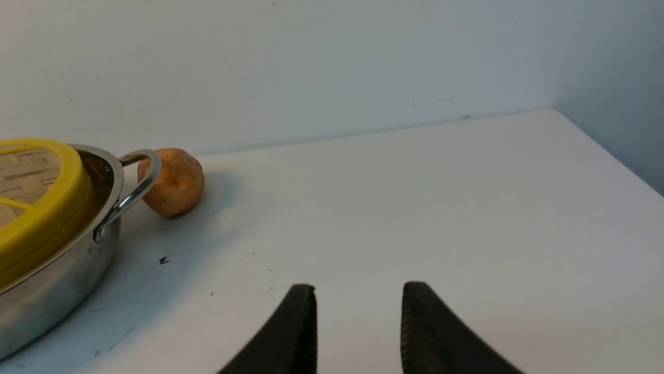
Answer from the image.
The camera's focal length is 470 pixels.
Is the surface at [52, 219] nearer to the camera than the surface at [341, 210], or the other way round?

The surface at [52, 219].

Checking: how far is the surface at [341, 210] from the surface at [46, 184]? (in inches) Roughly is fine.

Looks like 10 inches.

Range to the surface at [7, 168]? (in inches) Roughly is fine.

Around 15 inches.

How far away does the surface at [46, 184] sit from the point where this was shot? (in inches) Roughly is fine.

It's about 14 inches away.

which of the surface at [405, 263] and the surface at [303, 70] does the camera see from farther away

I'd go with the surface at [303, 70].

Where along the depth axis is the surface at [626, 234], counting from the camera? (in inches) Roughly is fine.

15 inches from the camera.

